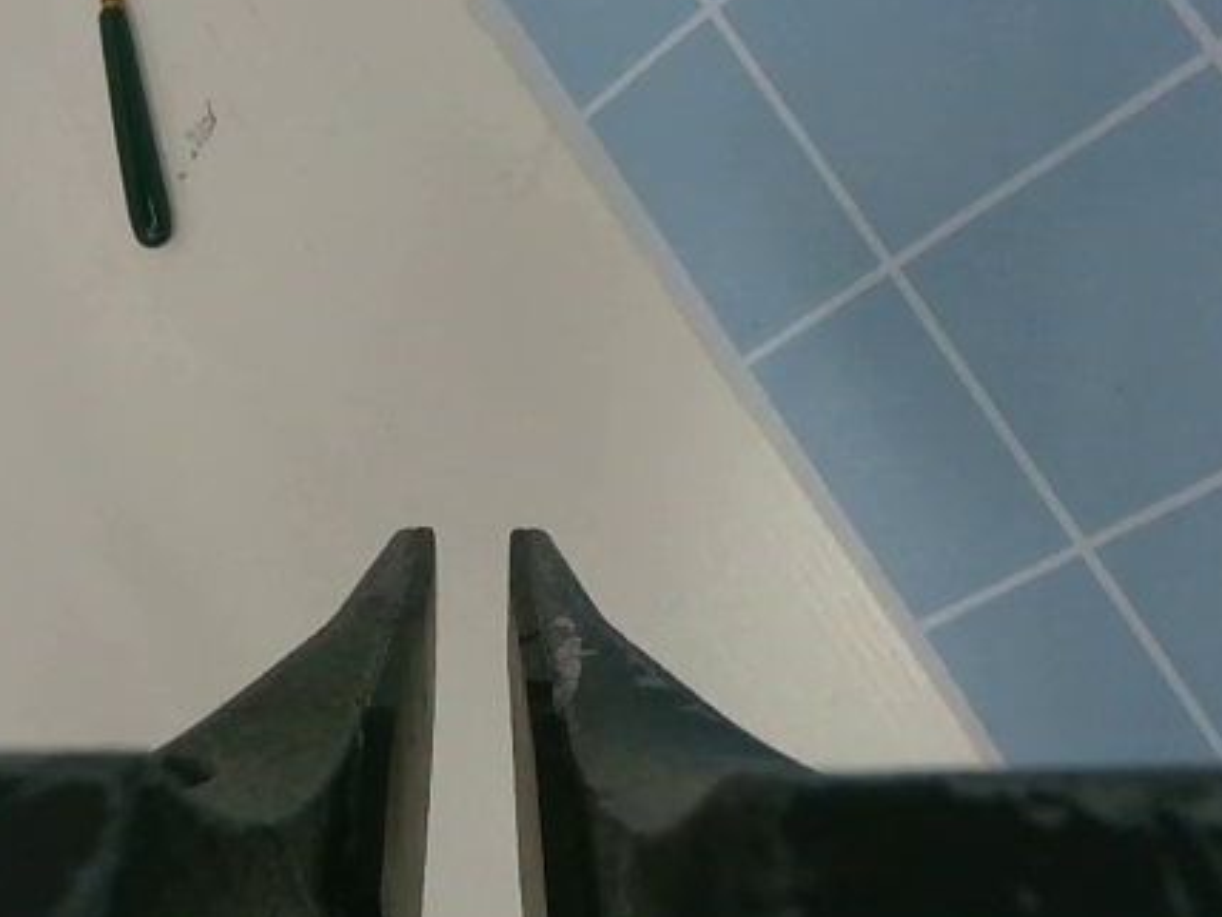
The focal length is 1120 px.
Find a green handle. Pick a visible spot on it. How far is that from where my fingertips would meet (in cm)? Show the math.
Where the fingertips would meet: pixel (466, 551), depth ≈ 14.9 cm
Green handle: pixel (141, 166), depth ≈ 37.8 cm
Ahead = object depth − fingertip depth = 37.8 − 14.9 = 22.9 cm
Right of the fingertips ≈ -11.5 cm
Down from the fingertips ≈ -10.1 cm
Distance = √(ahead² + right² + down²) = √(22.9² + (-11.5)² + (-10.1)²) = 27.5 cm
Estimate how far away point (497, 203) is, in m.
0.326
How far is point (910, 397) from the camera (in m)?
0.280
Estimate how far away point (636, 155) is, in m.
0.305
